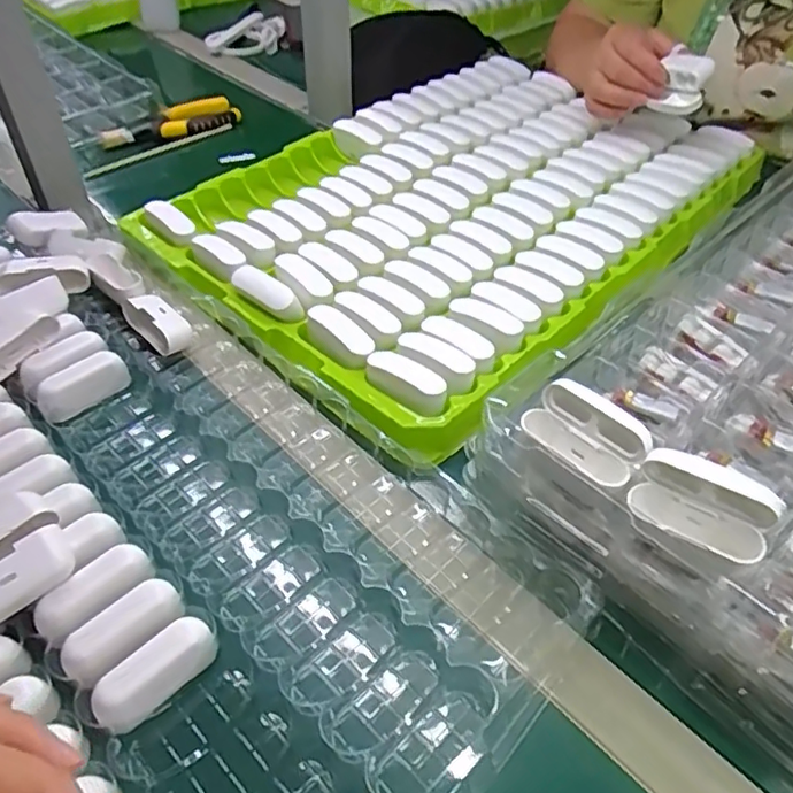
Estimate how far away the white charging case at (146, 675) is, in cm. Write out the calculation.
Edges: (96, 720), (211, 630)
True size ≈ 7.5 cm
Size in pixels = √((211 - 96)² + (720 - 630)²) = 146 px
Focal length ≈ 660 px
Distance from the camera = focal length · true size / size in pixels = 660 · 7.5 / 146 = 33.9 cm
